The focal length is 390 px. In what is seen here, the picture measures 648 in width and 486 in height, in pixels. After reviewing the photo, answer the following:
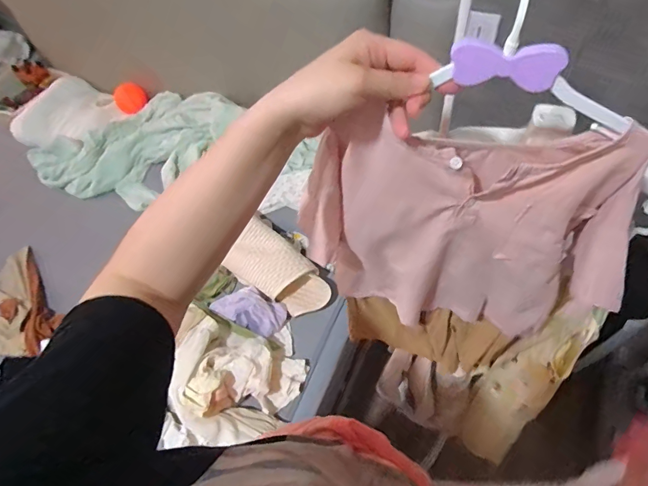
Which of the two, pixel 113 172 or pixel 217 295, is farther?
pixel 113 172

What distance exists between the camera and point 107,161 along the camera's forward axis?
136.0cm

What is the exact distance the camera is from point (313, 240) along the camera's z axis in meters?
0.482

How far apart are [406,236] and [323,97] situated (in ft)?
0.738

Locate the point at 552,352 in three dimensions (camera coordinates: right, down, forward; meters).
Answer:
(0.395, 0.188, 0.647)

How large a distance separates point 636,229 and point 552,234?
198 millimetres

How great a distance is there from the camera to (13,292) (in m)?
1.257

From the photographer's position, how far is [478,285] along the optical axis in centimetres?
55.4

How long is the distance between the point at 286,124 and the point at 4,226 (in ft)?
4.665

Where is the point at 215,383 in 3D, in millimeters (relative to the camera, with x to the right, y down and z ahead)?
(-233, 306, 859)

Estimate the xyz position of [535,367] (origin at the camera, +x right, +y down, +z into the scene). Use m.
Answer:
(0.389, 0.228, 0.692)

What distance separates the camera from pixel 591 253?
1.374ft

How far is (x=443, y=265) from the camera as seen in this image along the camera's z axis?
0.526m

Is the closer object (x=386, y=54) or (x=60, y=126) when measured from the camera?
(x=386, y=54)

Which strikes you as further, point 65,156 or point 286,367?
point 65,156

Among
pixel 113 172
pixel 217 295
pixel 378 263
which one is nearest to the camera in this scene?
pixel 378 263

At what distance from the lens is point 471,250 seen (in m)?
0.480

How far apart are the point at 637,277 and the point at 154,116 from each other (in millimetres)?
1718

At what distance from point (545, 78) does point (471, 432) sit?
0.975 metres

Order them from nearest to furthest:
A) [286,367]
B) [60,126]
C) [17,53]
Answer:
[286,367] < [60,126] < [17,53]

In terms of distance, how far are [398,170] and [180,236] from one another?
22.4 centimetres

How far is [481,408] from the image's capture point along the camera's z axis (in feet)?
3.153

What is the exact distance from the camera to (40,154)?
1.353m
